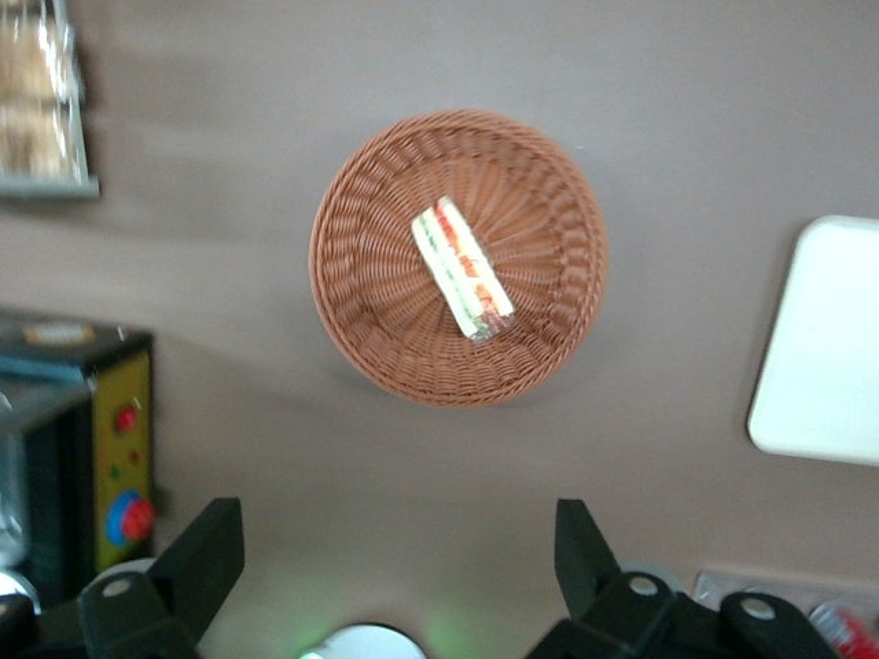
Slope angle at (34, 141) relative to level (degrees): 9
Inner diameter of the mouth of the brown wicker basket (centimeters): 28
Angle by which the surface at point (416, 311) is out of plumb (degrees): 88
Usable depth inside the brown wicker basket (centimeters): 5
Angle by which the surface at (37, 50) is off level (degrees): 3
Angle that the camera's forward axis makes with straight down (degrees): 14
